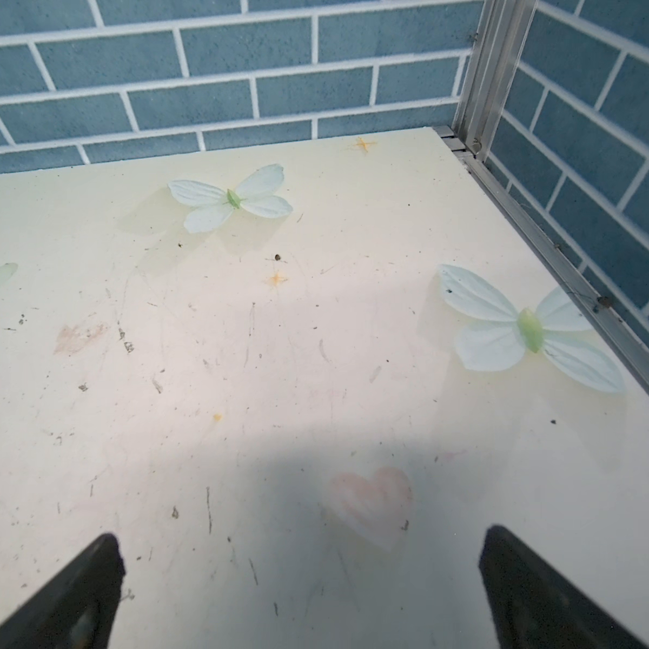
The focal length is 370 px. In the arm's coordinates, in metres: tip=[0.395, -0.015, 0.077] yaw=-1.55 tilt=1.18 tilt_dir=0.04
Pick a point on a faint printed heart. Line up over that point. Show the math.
Faint printed heart: at (368, 503)
Spot straight below the gripper: (300, 593)
Error right in the image ≈ 0.031 m
Error up in the image ≈ 0.031 m
Image right, in the arm's axes = (cos(yaw), sin(yaw)) = (cos(-1.55), sin(-1.55)) = (0.021, -1.000)
Image up, in the arm's axes = (-sin(yaw), cos(yaw)) = (1.000, 0.021)
Move = error right × image right + error up × image up = 0.031 × (0.021, -1.000) + 0.031 × (1.000, 0.021) = (0.032, -0.030) m
New position = tip + move = (0.395, -0.015) + (0.032, -0.030) = (0.427, -0.045) m
Length of the move = √(0.032² + (-0.030)²) = 0.044 m
Lined up already (within 0.02 m)? 0.044 ≥ 0.02, so no
